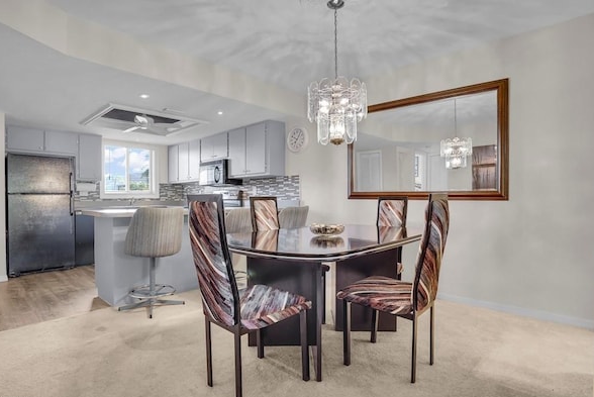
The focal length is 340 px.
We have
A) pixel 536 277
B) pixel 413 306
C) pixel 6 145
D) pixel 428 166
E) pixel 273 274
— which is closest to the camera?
pixel 413 306

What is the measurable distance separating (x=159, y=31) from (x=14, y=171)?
3.17m

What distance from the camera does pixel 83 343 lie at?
2.19m

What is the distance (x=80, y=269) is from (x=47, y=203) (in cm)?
100

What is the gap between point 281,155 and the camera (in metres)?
4.69

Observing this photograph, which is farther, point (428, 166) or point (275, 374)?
point (428, 166)

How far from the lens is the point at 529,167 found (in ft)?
9.04

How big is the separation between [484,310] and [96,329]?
3.10 meters

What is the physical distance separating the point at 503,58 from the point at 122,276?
381 cm

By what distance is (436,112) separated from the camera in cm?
330

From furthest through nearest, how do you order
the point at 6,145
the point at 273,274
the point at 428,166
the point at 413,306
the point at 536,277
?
1. the point at 6,145
2. the point at 428,166
3. the point at 536,277
4. the point at 273,274
5. the point at 413,306

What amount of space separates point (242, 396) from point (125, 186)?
18.2ft

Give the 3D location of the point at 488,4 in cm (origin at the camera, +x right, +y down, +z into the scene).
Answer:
(133, -135, 236)

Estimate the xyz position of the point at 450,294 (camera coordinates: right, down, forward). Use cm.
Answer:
(145, 91, 319)

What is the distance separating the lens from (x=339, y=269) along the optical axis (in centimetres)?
239

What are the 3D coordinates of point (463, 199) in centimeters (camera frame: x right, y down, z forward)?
(153, 1, 311)

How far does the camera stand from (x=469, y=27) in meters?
2.69

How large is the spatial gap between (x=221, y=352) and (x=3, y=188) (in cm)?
382

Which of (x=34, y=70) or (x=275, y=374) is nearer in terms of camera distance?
(x=275, y=374)

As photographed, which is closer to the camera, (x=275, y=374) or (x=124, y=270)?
(x=275, y=374)

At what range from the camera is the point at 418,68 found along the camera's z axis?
3390mm

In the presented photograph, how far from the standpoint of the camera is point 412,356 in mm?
1703

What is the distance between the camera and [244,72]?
11.8 feet
